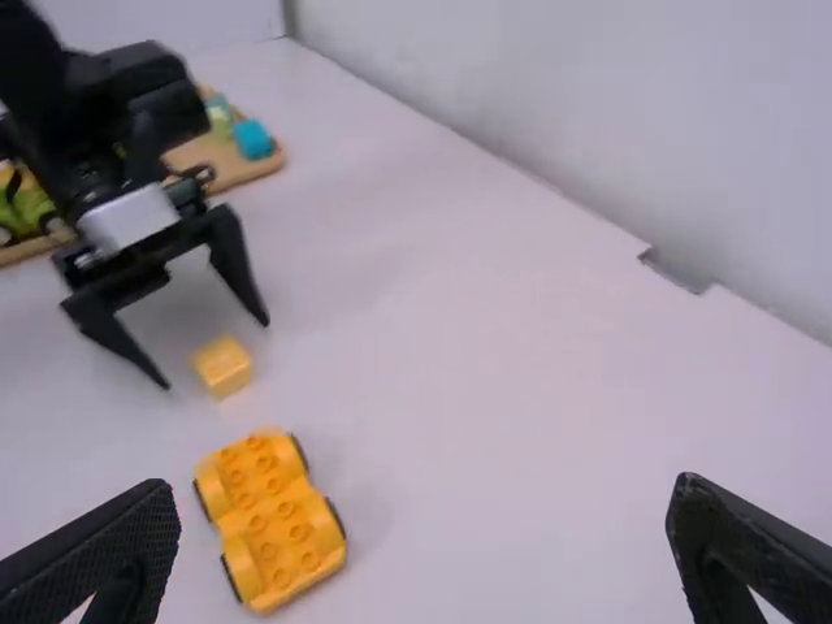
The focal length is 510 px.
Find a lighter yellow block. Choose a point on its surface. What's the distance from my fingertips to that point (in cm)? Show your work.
Where the fingertips would meet: at (421, 504), depth ≈ 9.5 cm
Lighter yellow block: at (221, 363), depth ≈ 35.0 cm
Forward = object depth − fingertip depth = 35.0 − 9.5 = 25.5 cm
Right of the fingertips ≈ -13.6 cm
Down from the fingertips ≈ -0.4 cm
Distance = √(forward² + right² + down²) = √(25.5² + (-13.6)² + (-0.4)²) = 28.9 cm
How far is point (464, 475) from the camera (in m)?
0.320
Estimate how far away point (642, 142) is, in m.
0.479
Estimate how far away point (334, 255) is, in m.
0.464
